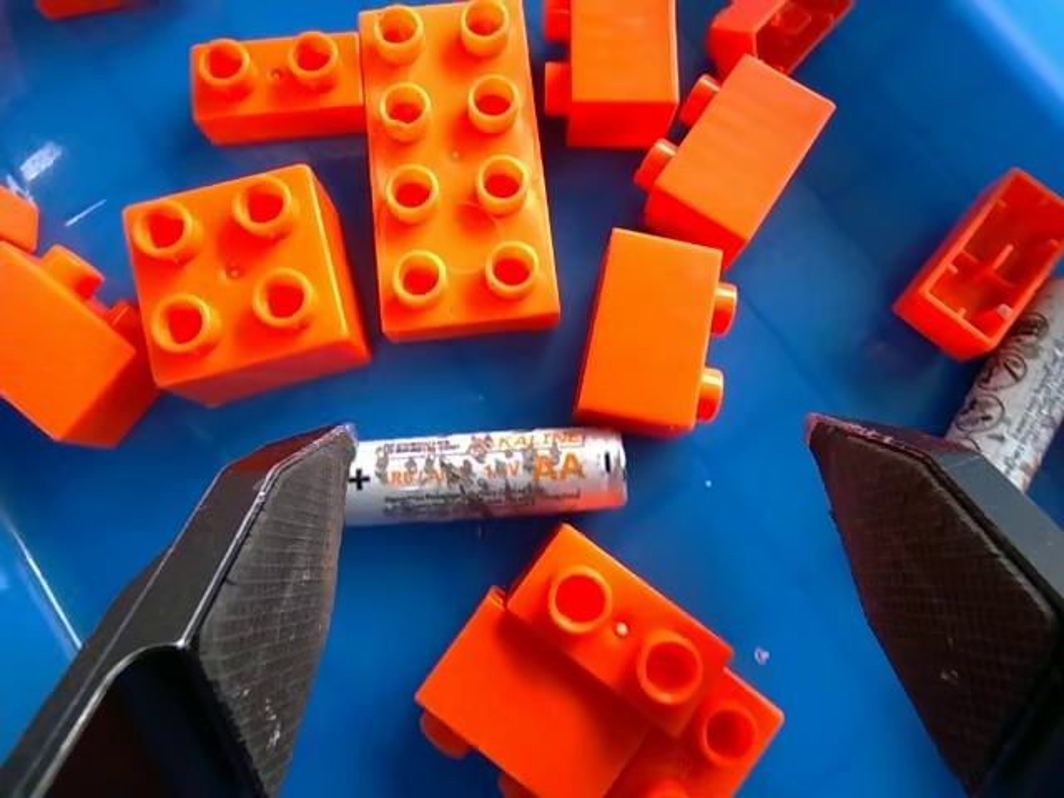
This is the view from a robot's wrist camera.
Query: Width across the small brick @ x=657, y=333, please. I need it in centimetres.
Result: 1.9 centimetres
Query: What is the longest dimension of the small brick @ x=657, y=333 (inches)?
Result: 1.3 inches
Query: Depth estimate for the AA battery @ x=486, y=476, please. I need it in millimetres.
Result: 108 millimetres
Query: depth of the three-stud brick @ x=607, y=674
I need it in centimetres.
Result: 9.5 centimetres
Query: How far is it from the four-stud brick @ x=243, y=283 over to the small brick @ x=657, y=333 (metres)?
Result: 0.068 metres
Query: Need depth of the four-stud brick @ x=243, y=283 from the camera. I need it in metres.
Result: 0.106 metres
